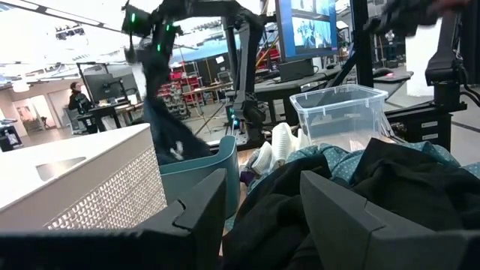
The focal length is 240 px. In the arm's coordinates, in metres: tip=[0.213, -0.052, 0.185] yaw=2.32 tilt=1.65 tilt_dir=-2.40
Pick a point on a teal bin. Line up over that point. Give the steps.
Teal bin: at (184, 173)
Going straight down, the gripper lands: below the picture
Offset right in the picture ≈ -0.129 m
Offset up in the picture ≈ 0.267 m
Picture right, in the arm's axes = (cos(yaw), sin(yaw)) = (cos(2.32), sin(2.32)) = (-0.681, 0.732)
Picture up, in the arm's axes = (-sin(yaw), cos(yaw)) = (-0.732, -0.681)
Move = offset right · picture right + offset up · picture up = -0.129 · (-0.681, 0.732) + 0.267 · (-0.732, -0.681) = (-0.108, -0.276) m
Goal = tip + move = (0.213, -0.052) + (-0.108, -0.276) = (0.105, -0.328) m
Distance to move = √((-0.108)² + (-0.276)²) = 0.296 m
Already lined up (within 0.02 m)? 0.296 ≥ 0.02, so no
